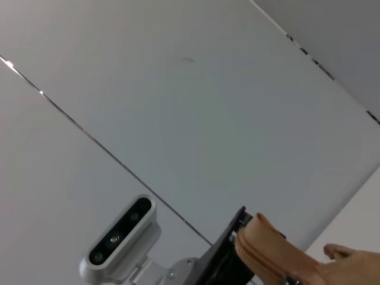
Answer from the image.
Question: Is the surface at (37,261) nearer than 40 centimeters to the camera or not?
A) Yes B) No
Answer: B)

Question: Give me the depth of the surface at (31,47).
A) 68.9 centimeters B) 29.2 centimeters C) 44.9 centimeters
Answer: A)

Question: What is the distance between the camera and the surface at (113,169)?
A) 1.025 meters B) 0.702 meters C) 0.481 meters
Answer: B)

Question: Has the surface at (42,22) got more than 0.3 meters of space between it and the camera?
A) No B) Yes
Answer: B)

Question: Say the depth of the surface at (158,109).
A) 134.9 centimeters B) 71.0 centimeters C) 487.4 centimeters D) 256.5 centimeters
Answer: B)

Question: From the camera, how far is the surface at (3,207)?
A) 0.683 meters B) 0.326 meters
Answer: A)

